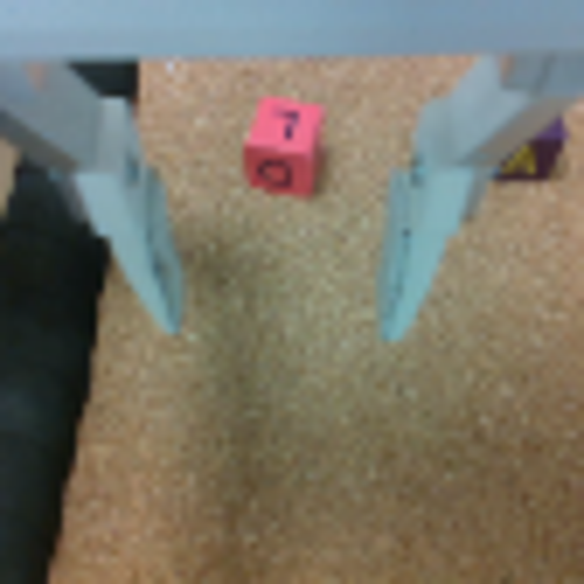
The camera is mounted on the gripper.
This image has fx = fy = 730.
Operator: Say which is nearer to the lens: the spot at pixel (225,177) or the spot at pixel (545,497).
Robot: The spot at pixel (545,497).
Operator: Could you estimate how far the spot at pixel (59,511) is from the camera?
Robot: About 7.0 inches.
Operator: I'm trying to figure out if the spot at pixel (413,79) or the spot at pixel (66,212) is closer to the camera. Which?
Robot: The spot at pixel (66,212).
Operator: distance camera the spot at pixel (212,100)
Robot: About 17.7 inches.
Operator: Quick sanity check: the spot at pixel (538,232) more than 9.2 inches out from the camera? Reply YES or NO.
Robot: YES.
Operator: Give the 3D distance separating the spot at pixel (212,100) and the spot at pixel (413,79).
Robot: About 5.0 inches.
